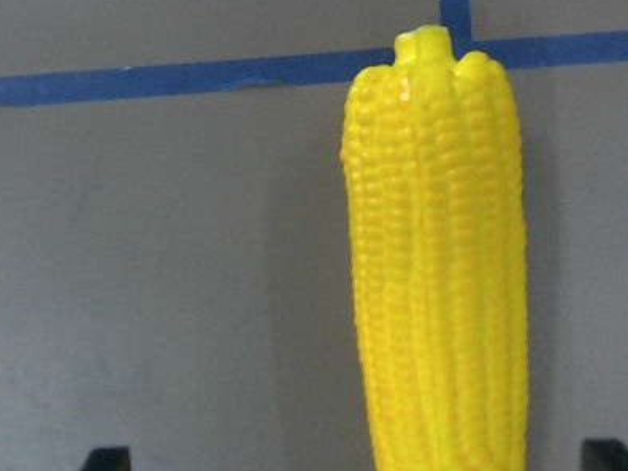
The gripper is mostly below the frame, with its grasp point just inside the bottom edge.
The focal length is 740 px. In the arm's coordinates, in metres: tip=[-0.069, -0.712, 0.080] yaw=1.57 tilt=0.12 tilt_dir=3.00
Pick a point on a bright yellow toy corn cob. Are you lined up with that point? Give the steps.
Bright yellow toy corn cob: pixel (432, 165)
Spot straight below the gripper: (329, 371)
Offset right in the image ≈ 0.025 m
Offset up in the image ≈ 0.065 m
Image right, in the arm's axes = (cos(yaw), sin(yaw)) = (cos(1.57), sin(1.57)) = (0.001, 1.000)
Image up, in the arm's axes = (-sin(yaw), cos(yaw)) = (-1.000, 0.001)
Move = offset right · image right + offset up · image up = 0.025 · (0.001, 1.000) + 0.065 · (-1.000, 0.001) = (-0.065, 0.025) m
New position = tip + move = (-0.069, -0.712) + (-0.065, 0.025) = (-0.134, -0.687) m
Distance to move = √((-0.065)² + 0.025²) = 0.070 m
Lined up (within 0.02 m)? 0.070 ≥ 0.02, so no
